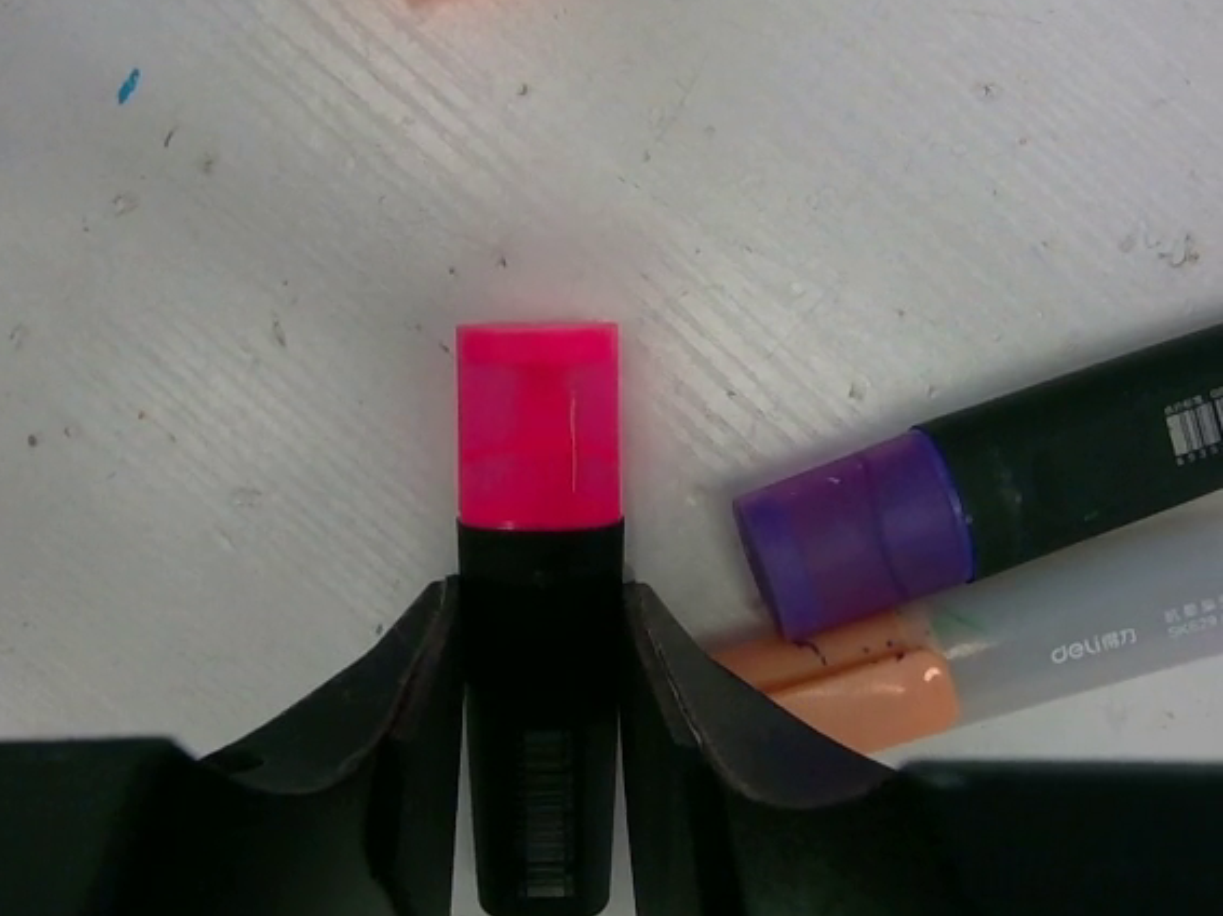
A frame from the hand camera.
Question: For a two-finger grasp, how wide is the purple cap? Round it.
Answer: Width-wise, the purple cap comes in at 0.03 metres.

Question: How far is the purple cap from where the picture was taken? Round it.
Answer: The purple cap appears at a camera distance of 0.13 metres.

